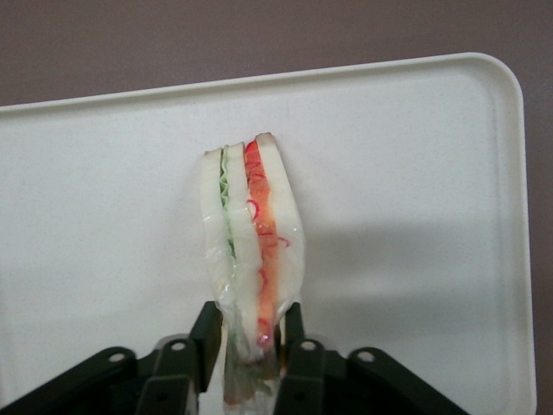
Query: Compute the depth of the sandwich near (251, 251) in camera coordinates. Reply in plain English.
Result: Estimated at 15.7 centimeters.
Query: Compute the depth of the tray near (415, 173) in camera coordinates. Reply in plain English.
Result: Estimated at 22.3 centimeters.
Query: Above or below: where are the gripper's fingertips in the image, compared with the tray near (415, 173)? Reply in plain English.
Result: In the image, the gripper's fingertips are below the tray near (415, 173).
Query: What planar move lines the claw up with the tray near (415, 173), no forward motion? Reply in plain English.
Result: Correction is 10.3 centimeters right and 6.7 centimeters up.
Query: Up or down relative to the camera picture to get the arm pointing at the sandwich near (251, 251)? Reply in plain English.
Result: Looks like up.
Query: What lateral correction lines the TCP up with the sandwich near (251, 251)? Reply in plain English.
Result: 0.1 centimeters left to line up with the sandwich near (251, 251).
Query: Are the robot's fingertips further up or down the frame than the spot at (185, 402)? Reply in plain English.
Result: In the frame, the robot's fingertips appear further up.
